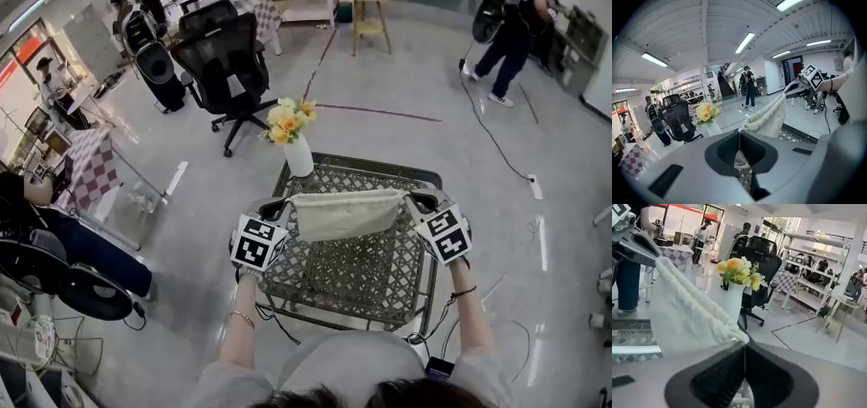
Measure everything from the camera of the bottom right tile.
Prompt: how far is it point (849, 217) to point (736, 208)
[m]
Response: 4.27

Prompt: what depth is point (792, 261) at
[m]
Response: 3.34

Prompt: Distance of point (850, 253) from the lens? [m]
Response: 2.29

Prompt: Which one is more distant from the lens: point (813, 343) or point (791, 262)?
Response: point (791, 262)

